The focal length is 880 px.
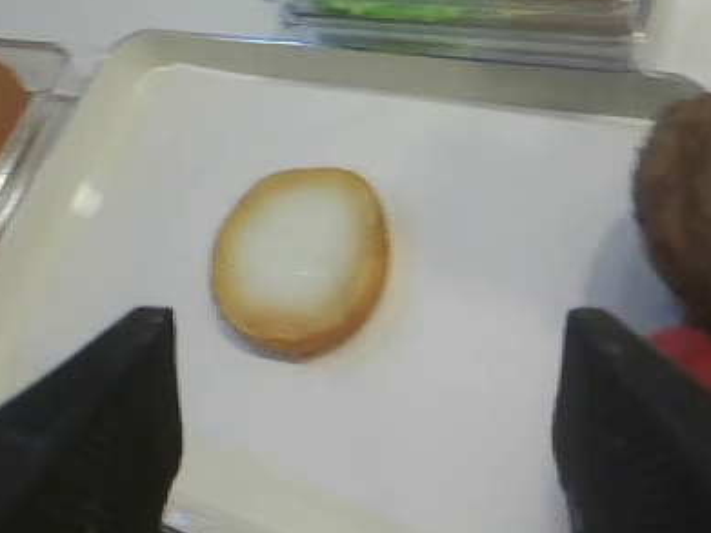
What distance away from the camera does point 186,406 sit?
440mm

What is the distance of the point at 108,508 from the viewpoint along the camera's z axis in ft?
0.321

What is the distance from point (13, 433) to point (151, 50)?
0.497 metres

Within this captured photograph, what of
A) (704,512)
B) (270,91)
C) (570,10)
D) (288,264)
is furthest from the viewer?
(270,91)

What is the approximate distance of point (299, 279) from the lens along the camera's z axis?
42.2 centimetres

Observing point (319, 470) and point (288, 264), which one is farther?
point (288, 264)

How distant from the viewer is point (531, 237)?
40.4cm

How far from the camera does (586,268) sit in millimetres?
387

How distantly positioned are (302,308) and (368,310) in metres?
0.030

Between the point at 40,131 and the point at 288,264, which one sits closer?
the point at 288,264

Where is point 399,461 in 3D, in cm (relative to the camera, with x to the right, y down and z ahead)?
(1.9, 8.2, 38.5)

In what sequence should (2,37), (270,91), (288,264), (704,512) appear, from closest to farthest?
(704,512) → (288,264) → (270,91) → (2,37)

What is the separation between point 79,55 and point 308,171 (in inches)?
9.26

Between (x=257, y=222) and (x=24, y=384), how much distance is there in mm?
158

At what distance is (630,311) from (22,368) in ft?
1.049

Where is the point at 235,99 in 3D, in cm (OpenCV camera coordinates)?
(-7.1, -9.8, 51.7)

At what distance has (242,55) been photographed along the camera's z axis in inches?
20.15

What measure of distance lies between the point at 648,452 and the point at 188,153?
44.8cm

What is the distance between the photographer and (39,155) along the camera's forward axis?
0.552m

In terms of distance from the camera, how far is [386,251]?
1.384ft

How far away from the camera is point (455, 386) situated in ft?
1.276

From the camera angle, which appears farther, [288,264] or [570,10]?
[288,264]

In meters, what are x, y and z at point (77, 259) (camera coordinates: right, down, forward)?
(-0.158, -0.005, 0.511)
